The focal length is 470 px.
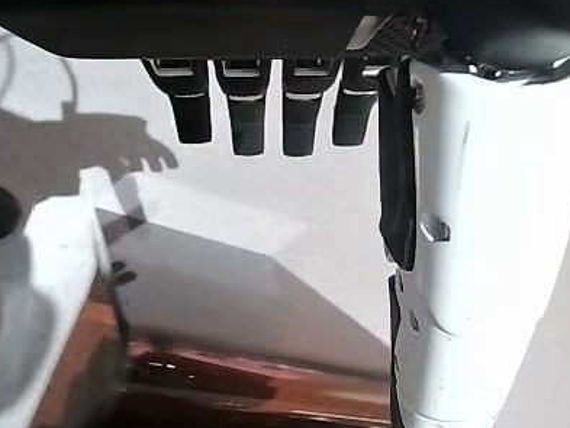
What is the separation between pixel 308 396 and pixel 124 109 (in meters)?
0.458

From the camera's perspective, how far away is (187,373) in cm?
27.2

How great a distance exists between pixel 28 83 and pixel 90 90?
0.232ft

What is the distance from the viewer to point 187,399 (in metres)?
0.270

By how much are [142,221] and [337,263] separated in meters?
0.327

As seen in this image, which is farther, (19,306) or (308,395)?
(19,306)

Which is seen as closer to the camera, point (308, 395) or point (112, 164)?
point (308, 395)

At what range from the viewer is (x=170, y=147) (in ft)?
2.135

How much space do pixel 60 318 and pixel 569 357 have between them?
1.063 meters

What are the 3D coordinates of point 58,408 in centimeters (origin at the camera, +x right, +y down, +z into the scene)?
(-27.8, 23.8, 59.3)

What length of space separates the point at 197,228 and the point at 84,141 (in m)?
0.192

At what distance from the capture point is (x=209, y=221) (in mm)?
685

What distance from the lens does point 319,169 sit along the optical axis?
30.32 inches

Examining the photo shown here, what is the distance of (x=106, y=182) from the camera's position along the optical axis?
0.610 m

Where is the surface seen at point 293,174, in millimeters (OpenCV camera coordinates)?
(14, -63, 749)

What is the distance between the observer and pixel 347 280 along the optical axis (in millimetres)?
801

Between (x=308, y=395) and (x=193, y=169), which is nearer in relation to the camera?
(x=308, y=395)

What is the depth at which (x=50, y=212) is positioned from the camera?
22.71 inches

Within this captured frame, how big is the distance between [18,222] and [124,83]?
217 millimetres

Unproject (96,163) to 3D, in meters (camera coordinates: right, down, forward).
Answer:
(-0.243, -0.066, 0.602)

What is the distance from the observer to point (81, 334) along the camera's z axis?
1.977 feet
